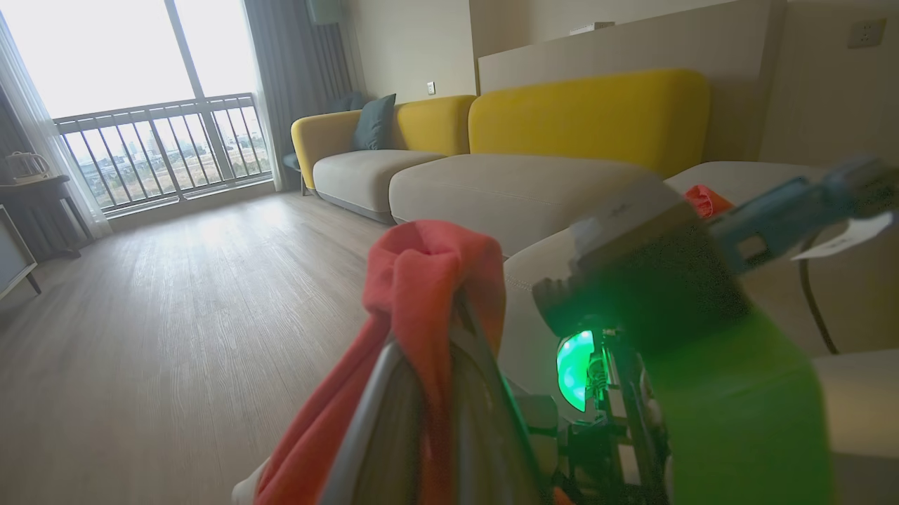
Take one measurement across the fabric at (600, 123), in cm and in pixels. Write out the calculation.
True size: about 108.6 cm
Endpoints: (469, 123), (706, 123)
Size in pixels = 706 - 469 = 237 px
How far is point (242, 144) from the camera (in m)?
3.248
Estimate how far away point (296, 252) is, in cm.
181.0
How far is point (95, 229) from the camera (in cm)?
255.3
